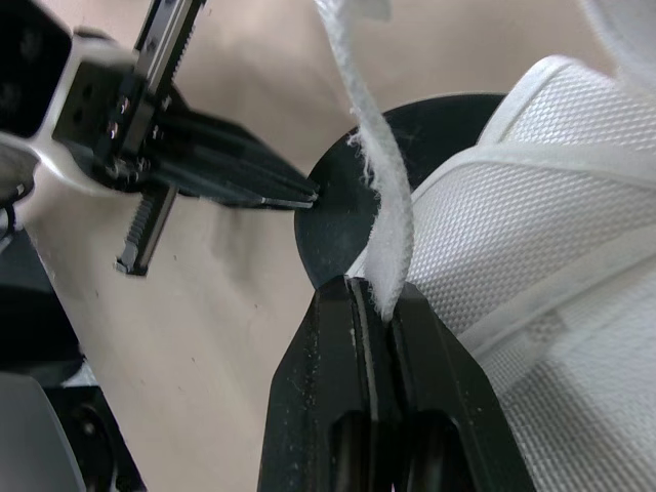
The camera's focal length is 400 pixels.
1. Depth of the surface at column 77, row 185 from the viewer? Reply in plain English.
About 16.6 centimetres.
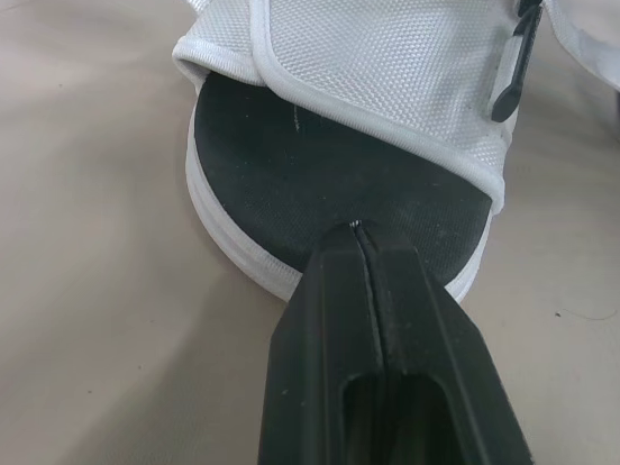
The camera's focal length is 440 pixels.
2. Depth of the surface at column 303, row 46 from the viewer? Reply in plain English.
About 11.7 centimetres.
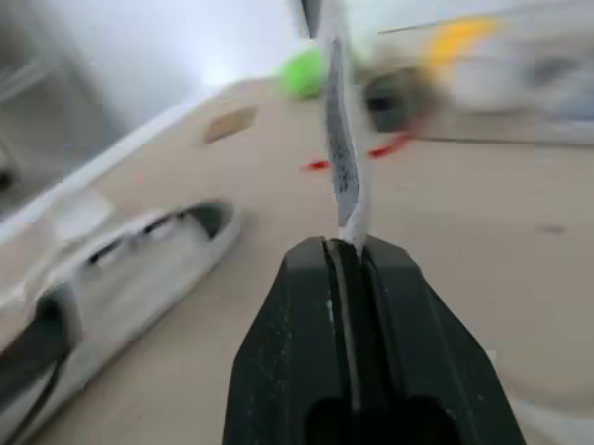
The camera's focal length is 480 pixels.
3. Depth of the surface at column 167, row 239 from the viewer? Reply in plain English.
About 35.7 centimetres.
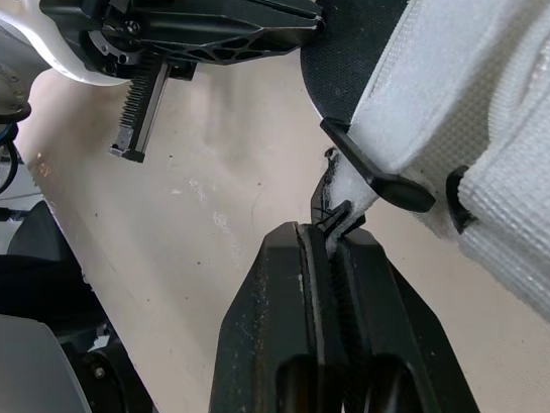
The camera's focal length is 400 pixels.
4. Depth of the surface at column 406, row 143 from the viewer? Reply in plain English.
About 6.9 centimetres.
